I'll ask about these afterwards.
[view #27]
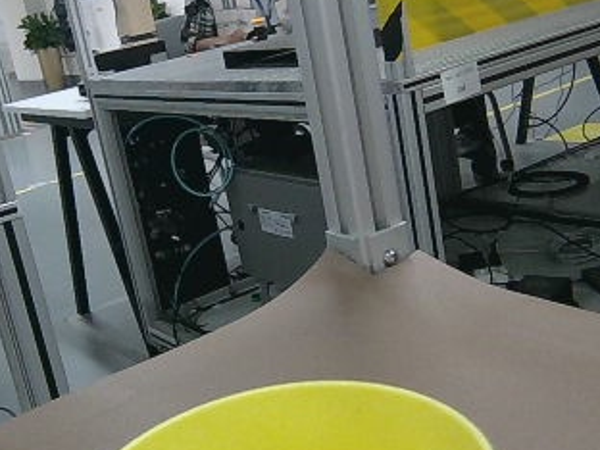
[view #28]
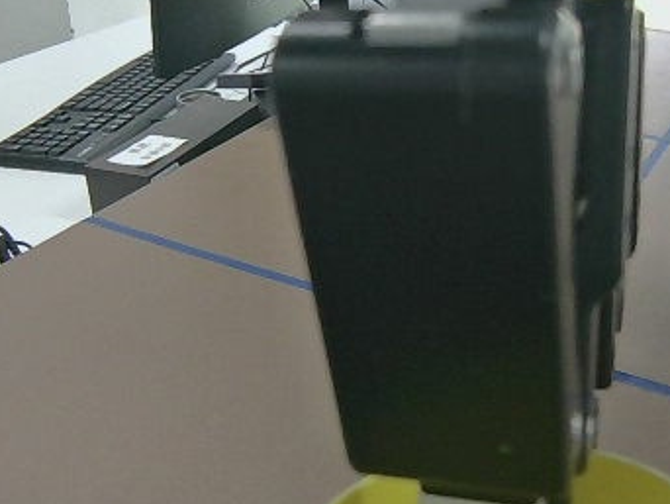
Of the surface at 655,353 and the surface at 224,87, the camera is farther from the surface at 224,87.
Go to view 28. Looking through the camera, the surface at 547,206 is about 10.7 centimeters away.
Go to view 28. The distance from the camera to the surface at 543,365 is 12.1 centimeters.
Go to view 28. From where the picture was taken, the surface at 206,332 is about 65.0 centimeters away.
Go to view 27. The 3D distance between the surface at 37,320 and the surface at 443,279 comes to 65.9 centimeters.
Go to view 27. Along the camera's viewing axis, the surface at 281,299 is 53.1 centimeters out.
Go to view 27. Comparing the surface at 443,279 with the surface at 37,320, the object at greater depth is the surface at 37,320.
